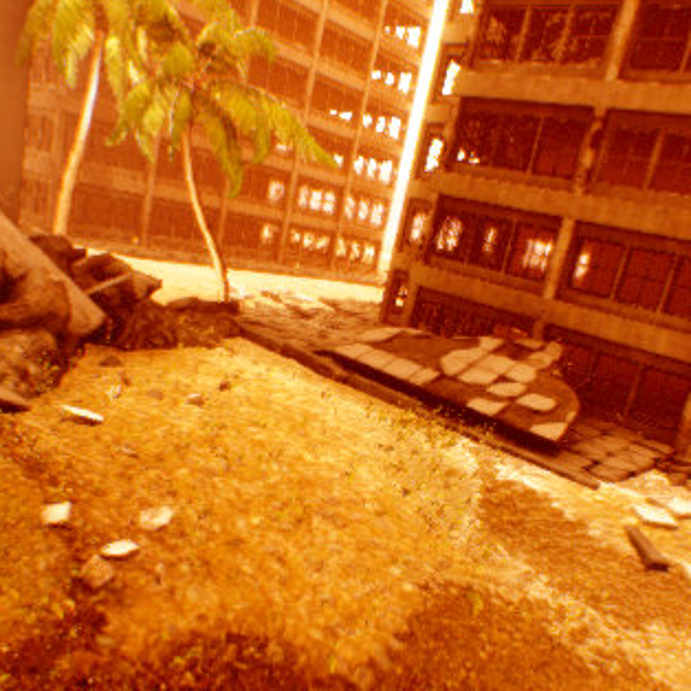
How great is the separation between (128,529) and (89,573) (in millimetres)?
749

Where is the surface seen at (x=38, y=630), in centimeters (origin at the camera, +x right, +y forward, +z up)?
(-297, 669, -280)

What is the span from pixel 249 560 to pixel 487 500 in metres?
6.30

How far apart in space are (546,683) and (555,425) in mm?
9064

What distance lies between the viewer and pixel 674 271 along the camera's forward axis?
1883cm

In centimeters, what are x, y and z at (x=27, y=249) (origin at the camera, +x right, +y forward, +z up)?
(-602, 1401, 172)

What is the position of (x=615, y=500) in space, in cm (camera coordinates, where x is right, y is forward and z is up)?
(570, 1431, -331)

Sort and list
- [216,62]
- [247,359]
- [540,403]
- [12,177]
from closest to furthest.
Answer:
[540,403] < [247,359] < [216,62] < [12,177]

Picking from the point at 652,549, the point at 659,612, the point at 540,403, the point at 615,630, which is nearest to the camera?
the point at 615,630

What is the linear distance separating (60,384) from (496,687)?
7821 mm

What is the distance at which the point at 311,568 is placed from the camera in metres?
8.96

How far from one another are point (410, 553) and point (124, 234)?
107ft

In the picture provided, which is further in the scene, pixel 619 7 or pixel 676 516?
pixel 619 7

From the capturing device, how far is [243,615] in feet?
26.0

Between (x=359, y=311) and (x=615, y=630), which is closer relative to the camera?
(x=615, y=630)

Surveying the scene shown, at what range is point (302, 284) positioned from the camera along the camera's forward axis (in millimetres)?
37883

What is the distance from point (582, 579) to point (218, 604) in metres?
6.33

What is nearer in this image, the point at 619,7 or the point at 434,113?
the point at 619,7

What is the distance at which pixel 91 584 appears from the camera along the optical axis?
7.41m

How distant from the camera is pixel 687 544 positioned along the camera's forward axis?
42.5 feet

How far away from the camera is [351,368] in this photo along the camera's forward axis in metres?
20.5

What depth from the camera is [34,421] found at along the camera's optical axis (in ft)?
30.5

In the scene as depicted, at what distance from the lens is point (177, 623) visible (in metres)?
7.49
